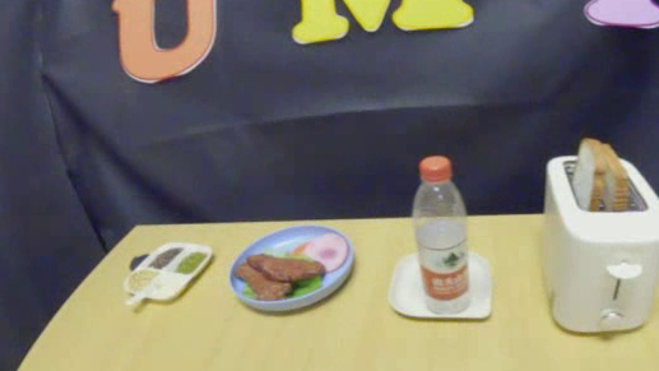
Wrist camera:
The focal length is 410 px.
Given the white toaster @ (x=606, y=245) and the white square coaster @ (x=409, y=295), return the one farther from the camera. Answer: The white square coaster
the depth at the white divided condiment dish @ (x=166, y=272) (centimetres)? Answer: 71.3 cm
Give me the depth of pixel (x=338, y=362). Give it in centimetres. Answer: 45.7 cm
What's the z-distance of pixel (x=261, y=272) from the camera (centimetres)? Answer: 62.3 cm
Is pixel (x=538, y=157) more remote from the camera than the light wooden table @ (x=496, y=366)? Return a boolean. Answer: True
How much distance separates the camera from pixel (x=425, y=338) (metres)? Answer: 0.462 m
